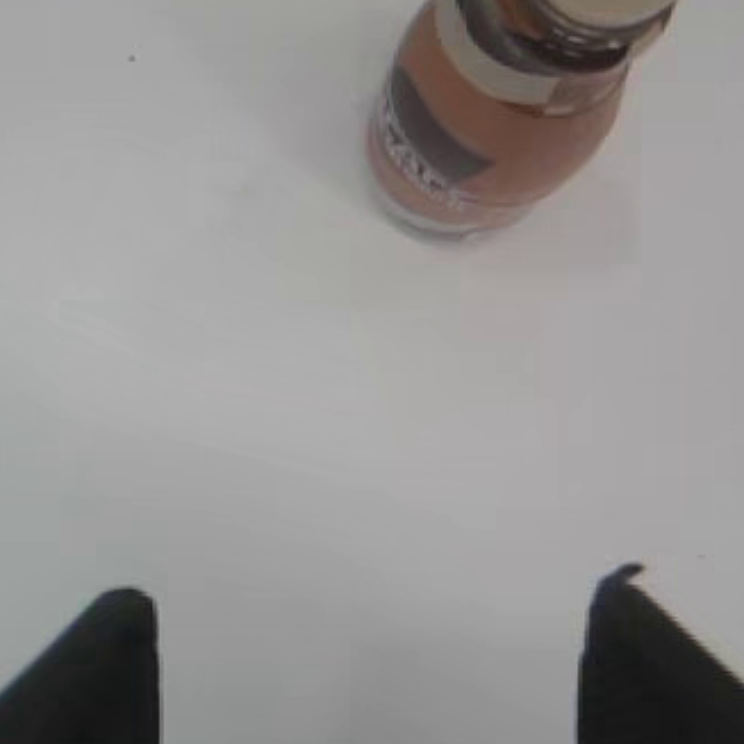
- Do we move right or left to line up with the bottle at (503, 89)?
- Pretty sure it's right.
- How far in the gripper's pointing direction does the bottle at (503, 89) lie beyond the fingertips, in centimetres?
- Roughly 14.9cm.
